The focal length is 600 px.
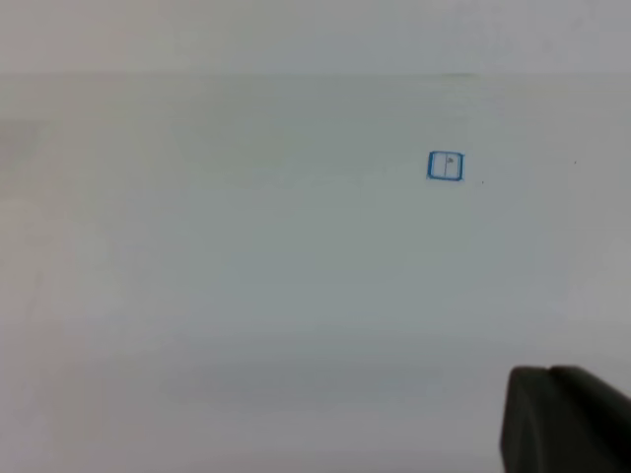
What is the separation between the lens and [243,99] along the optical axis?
51.4 centimetres

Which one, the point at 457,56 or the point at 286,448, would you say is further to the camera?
the point at 457,56

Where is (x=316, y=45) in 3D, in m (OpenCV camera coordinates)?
(0.011, -0.185, 0.536)

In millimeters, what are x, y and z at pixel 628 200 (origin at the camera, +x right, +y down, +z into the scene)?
(227, -38, 425)

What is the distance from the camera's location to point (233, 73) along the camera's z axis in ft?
1.799

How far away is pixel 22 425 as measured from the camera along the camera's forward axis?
303 mm

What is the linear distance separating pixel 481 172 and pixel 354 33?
183 millimetres

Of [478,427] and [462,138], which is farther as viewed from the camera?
[462,138]

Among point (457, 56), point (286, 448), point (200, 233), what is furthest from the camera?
point (457, 56)

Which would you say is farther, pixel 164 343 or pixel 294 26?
pixel 294 26

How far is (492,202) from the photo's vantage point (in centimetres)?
41.4

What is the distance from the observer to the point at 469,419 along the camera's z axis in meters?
0.304

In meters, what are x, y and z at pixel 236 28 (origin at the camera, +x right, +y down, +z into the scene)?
(-0.059, -0.196, 0.522)

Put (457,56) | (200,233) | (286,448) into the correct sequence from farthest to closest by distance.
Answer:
(457,56), (200,233), (286,448)

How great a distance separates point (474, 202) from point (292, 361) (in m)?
0.177

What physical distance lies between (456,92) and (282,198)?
21.3cm

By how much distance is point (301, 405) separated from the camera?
31.0 centimetres

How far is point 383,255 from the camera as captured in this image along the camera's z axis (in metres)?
0.379

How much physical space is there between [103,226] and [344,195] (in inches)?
6.50

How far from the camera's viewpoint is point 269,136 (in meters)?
0.472

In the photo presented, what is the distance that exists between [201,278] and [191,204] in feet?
0.224

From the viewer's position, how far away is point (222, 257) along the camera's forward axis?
1.254ft

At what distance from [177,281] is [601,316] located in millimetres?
249
